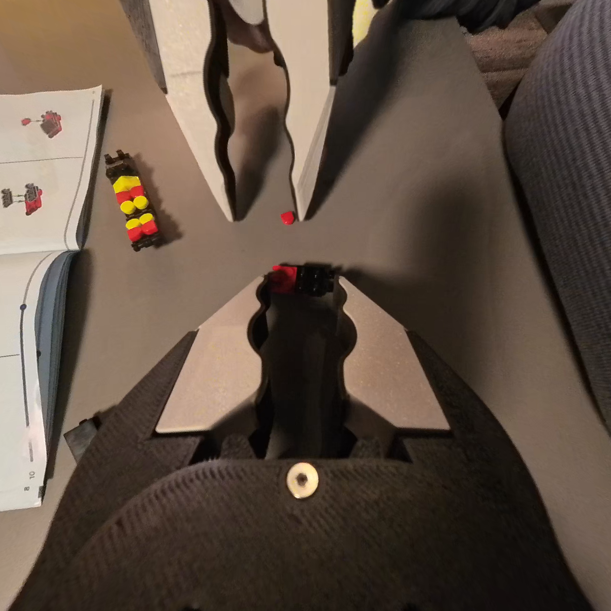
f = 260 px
1. Determine whether the spot at (450, 389) is positioned at a distance of less than 100 millimetres from the camera. Return a boolean.
True
2. Quick one: the spot at (261, 399) or the spot at (115, 348), which is farther out from the camera?
spot at (115, 348)
3. The spot at (343, 169) — depth in millimetres? Just the number.
179
4. Let me check the distance from the spot at (586, 30) to the spot at (158, 152). In millimetres, please. Just the number.
251
